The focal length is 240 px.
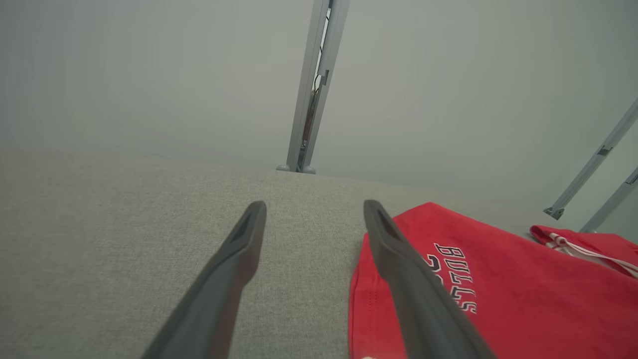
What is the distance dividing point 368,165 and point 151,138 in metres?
0.562

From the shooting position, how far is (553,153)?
0.770 meters

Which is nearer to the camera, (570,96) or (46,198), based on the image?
(46,198)

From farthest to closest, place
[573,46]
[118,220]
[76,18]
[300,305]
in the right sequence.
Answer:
[573,46] > [76,18] > [118,220] > [300,305]

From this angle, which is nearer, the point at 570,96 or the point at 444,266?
the point at 444,266

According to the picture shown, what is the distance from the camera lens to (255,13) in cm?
47.9

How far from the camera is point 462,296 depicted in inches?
7.19

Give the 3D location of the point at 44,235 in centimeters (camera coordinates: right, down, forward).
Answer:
(-22.8, 3.7, 19.1)

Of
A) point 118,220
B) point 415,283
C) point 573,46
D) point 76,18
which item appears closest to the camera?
point 415,283

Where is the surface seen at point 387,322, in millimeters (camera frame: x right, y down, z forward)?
(50, 97, 177)

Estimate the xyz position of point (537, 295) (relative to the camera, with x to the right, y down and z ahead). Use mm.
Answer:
(180, 86, 193)

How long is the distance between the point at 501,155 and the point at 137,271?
3.042 feet

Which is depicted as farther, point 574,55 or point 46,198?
point 574,55

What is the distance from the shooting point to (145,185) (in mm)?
278

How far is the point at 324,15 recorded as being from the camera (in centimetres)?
50.6

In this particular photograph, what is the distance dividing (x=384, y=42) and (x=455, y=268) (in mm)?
536

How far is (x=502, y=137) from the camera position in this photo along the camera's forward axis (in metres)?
0.719

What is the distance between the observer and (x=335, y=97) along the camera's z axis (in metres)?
0.602

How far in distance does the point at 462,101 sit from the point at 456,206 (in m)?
0.389

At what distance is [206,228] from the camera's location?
0.237 metres

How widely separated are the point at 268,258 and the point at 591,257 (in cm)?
43.3

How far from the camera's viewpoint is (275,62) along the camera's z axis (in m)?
0.532

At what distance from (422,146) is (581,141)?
56.4 centimetres
